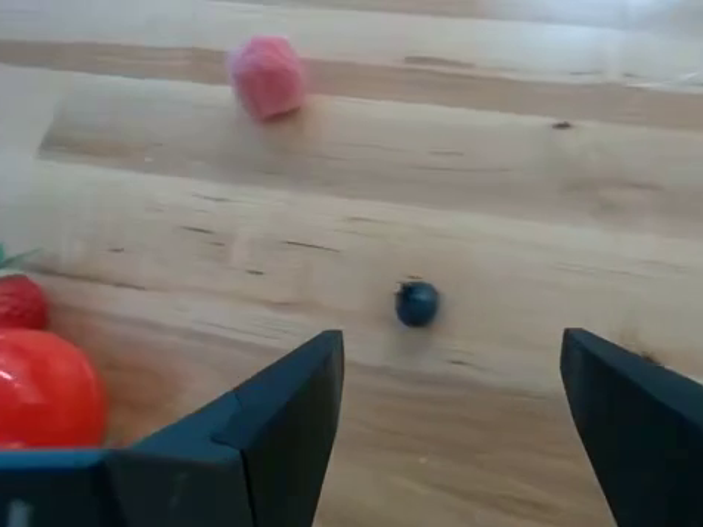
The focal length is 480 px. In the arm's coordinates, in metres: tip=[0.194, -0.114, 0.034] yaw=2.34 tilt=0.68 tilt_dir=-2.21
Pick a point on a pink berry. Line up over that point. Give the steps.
Pink berry: at (268, 74)
Spot straight below the gripper: (465, 371)
Offset right in the image: about -0.067 m
Offset up in the image: about 0.101 m
Image right, in the arm's axes = (cos(yaw), sin(yaw)) = (cos(2.34), sin(2.34)) = (-0.696, 0.718)
Image up, in the arm's axes = (-sin(yaw), cos(yaw)) = (-0.718, -0.696)
Move = offset right * image right + offset up * image up = -0.067 * (-0.696, 0.718) + 0.101 * (-0.718, -0.696) = (-0.026, -0.118) m
Goal = tip + move = (0.194, -0.114) + (-0.026, -0.118) = (0.168, -0.232) m
Distance to move = sqrt((-0.026)^2 + (-0.118)^2) = 0.121 m
Lined up before moving (within 0.02 m)? 0.121 >= 0.02, so no
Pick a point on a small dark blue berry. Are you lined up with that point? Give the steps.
Small dark blue berry: at (415, 304)
Spot straight below the gripper: (465, 371)
Offset right in the image: about -0.015 m
Offset up in the image: about 0.019 m
Image right, in the arm's axes = (cos(yaw), sin(yaw)) = (cos(2.34), sin(2.34)) = (-0.696, 0.718)
Image up, in the arm's axes = (-sin(yaw), cos(yaw)) = (-0.718, -0.696)
Move = offset right * image right + offset up * image up = -0.015 * (-0.696, 0.718) + 0.019 * (-0.718, -0.696) = (-0.003, -0.024) m
Goal = tip + move = (0.194, -0.114) + (-0.003, -0.024) = (0.191, -0.138) m
Distance to move = sqrt((-0.003)^2 + (-0.024)^2) = 0.024 m
Lined up (within 0.02 m)? 0.024 >= 0.02, so no
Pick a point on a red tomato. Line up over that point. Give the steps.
Red tomato: at (6, 391)
Spot straight below the gripper: (465, 371)
Offset right in the image: about -0.119 m
Offset up in the image: about -0.010 m
Image right, in the arm's axes = (cos(yaw), sin(yaw)) = (cos(2.34), sin(2.34)) = (-0.696, 0.718)
Image up, in the arm's axes = (-sin(yaw), cos(yaw)) = (-0.718, -0.696)
Move = offset right * image right + offset up * image up = -0.119 * (-0.696, 0.718) + (-0.010) * (-0.718, -0.696) = (0.090, -0.078) m
Goal = tip + move = (0.194, -0.114) + (0.090, -0.078) = (0.284, -0.192) m
Distance to move = sqrt(0.090^2 + (-0.078)^2) = 0.119 m
Lined up before moving (within 0.02 m)? 0.119 >= 0.02, so no
